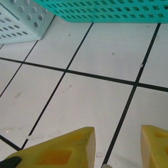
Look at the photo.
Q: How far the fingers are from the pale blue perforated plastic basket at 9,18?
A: Around 25.0 centimeters.
